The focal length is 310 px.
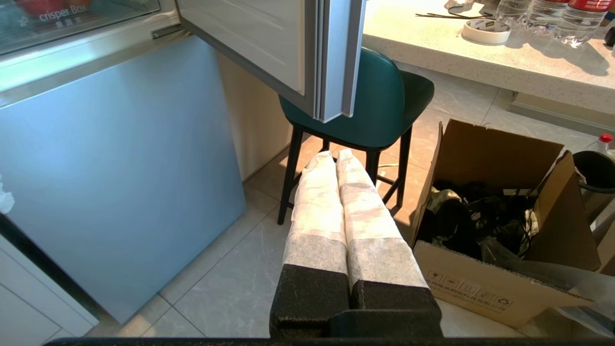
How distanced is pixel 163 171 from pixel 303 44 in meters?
0.662

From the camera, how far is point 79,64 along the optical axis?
69.8 cm

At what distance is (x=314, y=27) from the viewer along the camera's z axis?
404 millimetres

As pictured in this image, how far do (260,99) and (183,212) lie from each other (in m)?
0.547

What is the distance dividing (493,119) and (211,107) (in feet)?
5.911

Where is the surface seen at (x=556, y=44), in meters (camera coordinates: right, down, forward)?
(0.485, -0.255, 0.600)

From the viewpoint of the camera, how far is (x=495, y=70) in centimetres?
56.7

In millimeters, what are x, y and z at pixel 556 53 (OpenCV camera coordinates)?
(466, -229, 577)

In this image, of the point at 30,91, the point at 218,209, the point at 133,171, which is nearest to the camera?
the point at 30,91

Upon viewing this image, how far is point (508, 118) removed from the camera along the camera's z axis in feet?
6.486

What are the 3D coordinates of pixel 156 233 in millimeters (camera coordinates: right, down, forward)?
(-493, 189, 999)

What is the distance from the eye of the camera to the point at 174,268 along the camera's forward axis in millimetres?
1134

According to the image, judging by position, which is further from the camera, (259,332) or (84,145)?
(259,332)

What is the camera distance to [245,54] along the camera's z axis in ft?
1.999

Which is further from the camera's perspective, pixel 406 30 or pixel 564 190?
pixel 564 190

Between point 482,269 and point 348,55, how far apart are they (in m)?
0.672

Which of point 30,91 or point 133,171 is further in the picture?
point 133,171

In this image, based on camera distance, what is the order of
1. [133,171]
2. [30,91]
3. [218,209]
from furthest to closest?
[218,209], [133,171], [30,91]

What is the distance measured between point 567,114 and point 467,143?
4.162 feet

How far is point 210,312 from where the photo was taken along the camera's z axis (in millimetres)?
1080

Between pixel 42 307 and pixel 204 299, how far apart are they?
45.7 cm

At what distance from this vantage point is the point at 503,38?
61.1 centimetres

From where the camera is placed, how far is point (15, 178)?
2.083 feet
